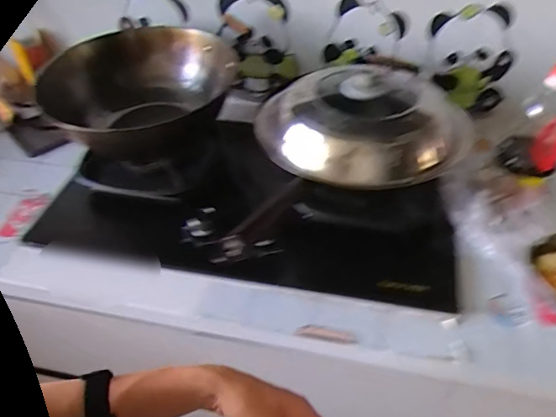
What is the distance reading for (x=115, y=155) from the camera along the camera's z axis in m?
0.854

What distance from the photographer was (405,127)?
2.211 feet

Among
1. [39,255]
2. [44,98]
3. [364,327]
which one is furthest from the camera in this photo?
[44,98]

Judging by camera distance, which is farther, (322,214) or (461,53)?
(461,53)

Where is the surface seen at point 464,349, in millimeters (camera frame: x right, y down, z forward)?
(260, 196, 657)

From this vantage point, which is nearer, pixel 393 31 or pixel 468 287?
pixel 468 287

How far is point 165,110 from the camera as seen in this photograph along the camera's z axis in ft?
3.309

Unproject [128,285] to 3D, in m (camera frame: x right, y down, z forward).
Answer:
(-0.234, 0.121, 0.740)

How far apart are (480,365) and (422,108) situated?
1.204ft

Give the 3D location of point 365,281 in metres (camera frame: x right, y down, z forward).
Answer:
(0.149, 0.123, 0.798)

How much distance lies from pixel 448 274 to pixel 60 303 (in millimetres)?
656

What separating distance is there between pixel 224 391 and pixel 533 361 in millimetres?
454

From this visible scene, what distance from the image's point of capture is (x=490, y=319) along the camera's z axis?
69.1 cm

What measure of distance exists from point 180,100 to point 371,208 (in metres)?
0.476

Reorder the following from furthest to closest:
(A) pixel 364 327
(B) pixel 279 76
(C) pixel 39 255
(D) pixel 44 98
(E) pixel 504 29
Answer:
(B) pixel 279 76
(D) pixel 44 98
(E) pixel 504 29
(C) pixel 39 255
(A) pixel 364 327

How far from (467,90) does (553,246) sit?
403 mm

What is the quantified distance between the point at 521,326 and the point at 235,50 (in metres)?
0.778

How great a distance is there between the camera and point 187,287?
2.454ft

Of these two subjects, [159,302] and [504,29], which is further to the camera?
[504,29]

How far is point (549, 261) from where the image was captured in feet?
2.335

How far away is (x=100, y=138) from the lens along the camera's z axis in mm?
809

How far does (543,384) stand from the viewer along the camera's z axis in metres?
0.629

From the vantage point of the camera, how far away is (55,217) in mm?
908
